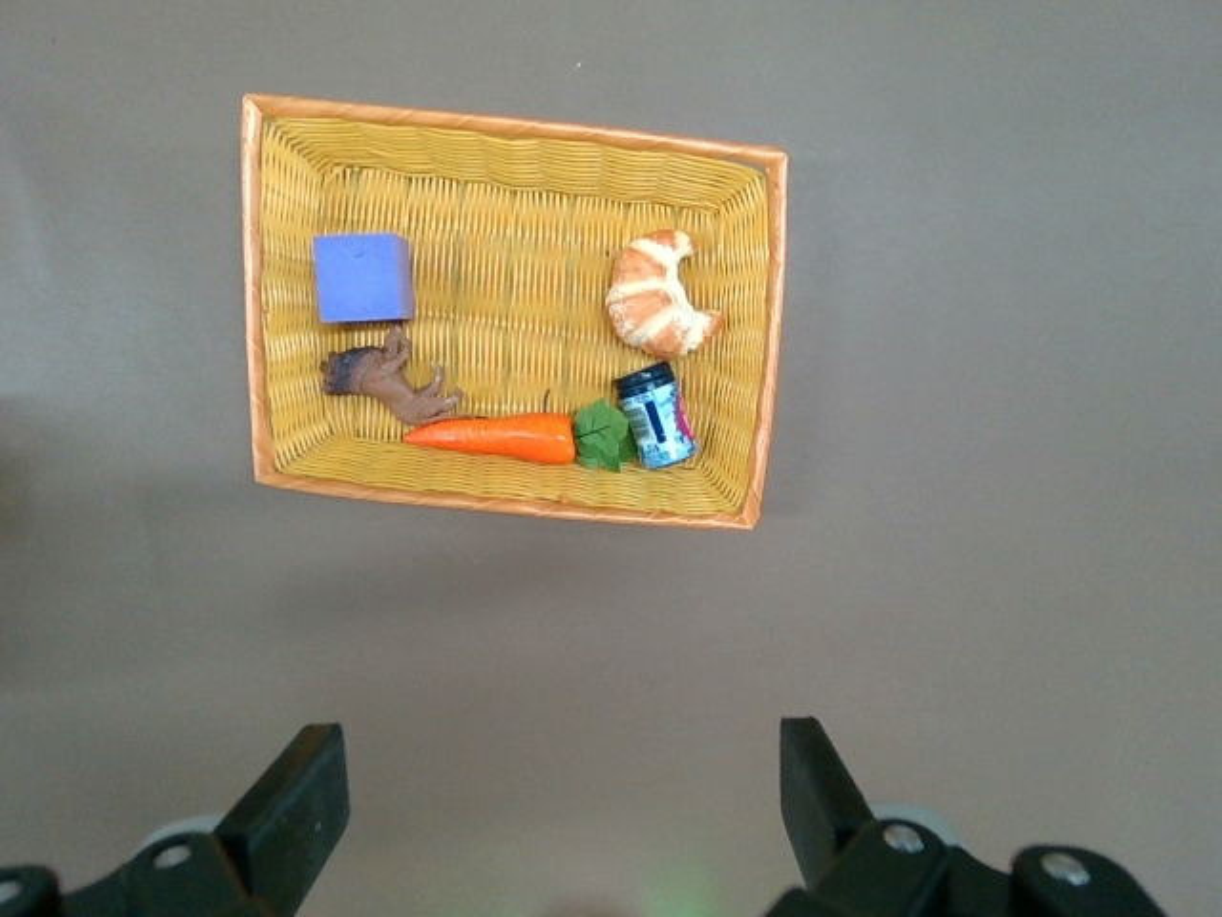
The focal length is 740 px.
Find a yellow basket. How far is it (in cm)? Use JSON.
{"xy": [516, 211], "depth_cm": 59.0}
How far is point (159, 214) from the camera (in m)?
0.588
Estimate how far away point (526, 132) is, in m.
0.522
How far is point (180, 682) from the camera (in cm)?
65.0
